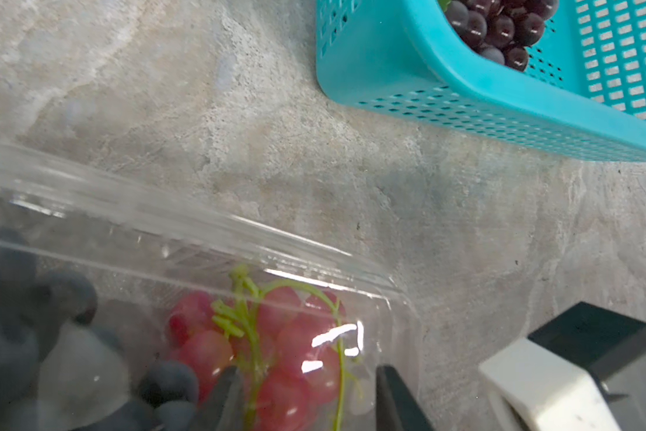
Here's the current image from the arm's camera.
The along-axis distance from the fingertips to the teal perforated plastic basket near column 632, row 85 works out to 258 millimeters.
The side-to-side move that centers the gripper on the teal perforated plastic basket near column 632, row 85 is 271 millimeters to the right.
